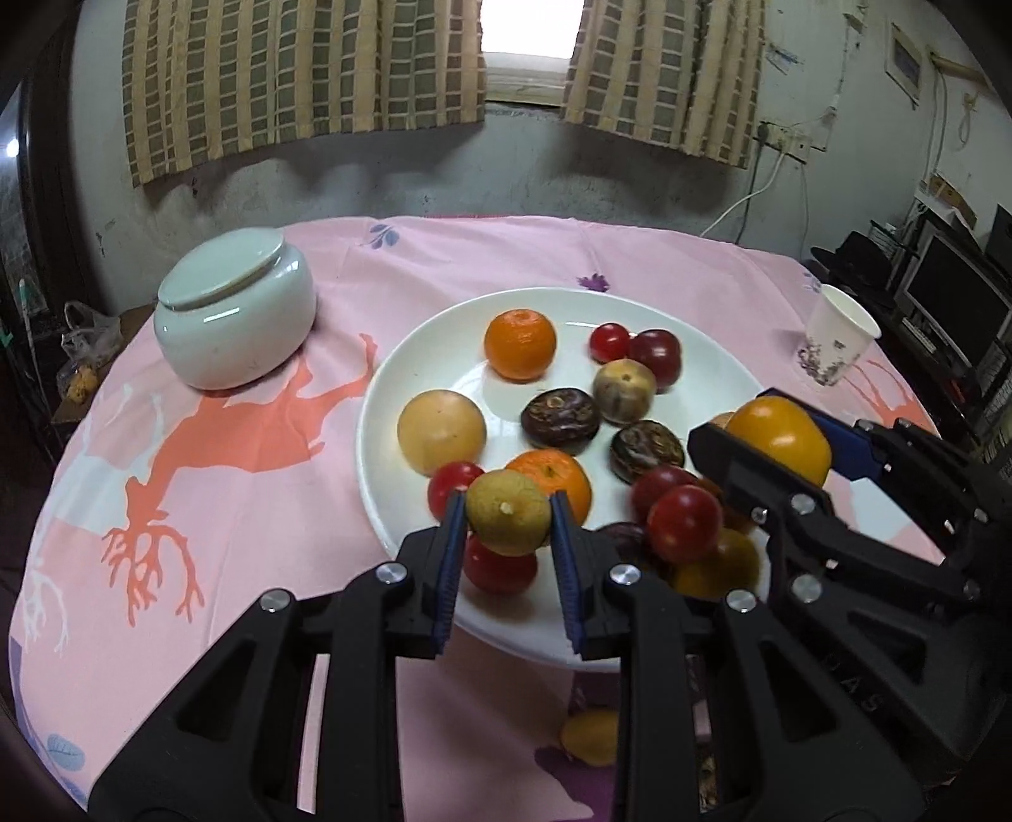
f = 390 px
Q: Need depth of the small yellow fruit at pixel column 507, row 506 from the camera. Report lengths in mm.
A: It's 106 mm away.
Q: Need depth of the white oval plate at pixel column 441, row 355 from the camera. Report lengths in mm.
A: It's 245 mm away.
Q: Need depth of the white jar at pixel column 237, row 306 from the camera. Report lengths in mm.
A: It's 201 mm away.
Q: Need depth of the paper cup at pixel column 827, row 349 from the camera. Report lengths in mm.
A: It's 252 mm away.
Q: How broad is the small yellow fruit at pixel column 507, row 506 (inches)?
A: Something like 1.0 in.
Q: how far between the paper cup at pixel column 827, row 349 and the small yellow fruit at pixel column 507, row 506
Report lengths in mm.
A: They're about 325 mm apart.
